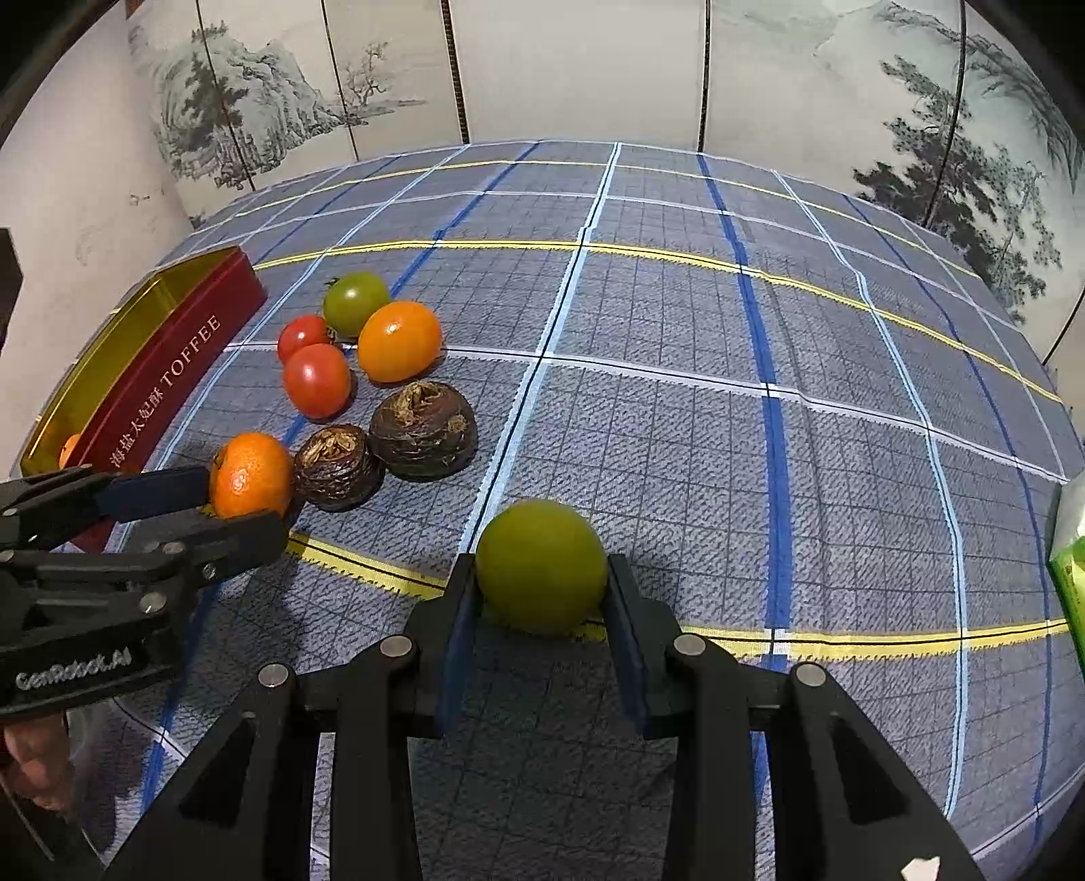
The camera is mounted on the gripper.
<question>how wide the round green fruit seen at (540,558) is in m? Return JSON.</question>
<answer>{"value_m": 0.033}</answer>
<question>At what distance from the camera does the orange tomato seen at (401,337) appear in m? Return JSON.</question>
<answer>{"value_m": 0.163}</answer>
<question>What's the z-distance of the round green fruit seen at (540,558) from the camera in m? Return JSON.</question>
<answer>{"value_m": 0.099}</answer>
